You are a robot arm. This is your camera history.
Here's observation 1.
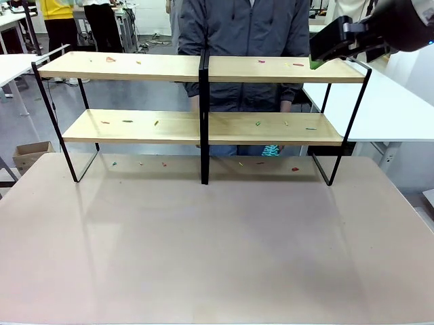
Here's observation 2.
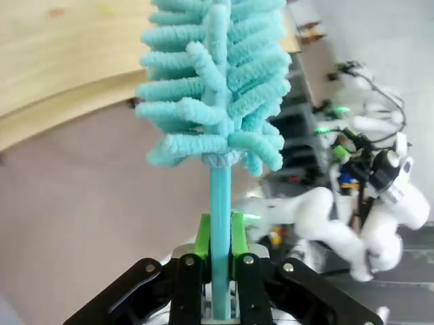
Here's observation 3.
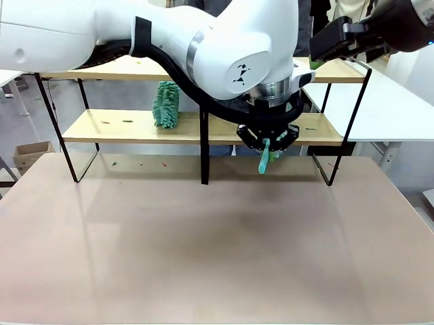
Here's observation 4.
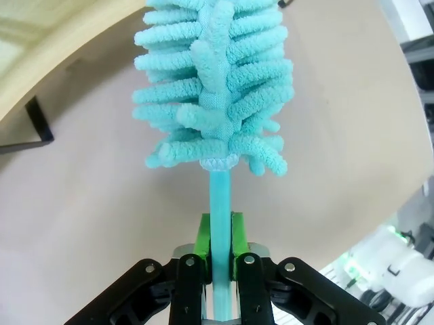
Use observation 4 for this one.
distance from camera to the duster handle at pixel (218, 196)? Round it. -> 0.1 metres.
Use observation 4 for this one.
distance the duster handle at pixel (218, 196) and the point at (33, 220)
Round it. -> 0.4 metres.
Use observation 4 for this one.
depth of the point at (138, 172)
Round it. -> 0.3 metres.
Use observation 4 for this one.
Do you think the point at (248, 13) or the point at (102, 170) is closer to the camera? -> The point at (248, 13).
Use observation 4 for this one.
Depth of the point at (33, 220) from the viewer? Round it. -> 0.3 metres.
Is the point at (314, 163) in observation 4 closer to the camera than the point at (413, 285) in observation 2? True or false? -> True.
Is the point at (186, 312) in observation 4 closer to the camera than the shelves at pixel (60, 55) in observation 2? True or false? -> True.
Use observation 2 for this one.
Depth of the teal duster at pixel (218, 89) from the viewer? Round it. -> 0.1 metres.
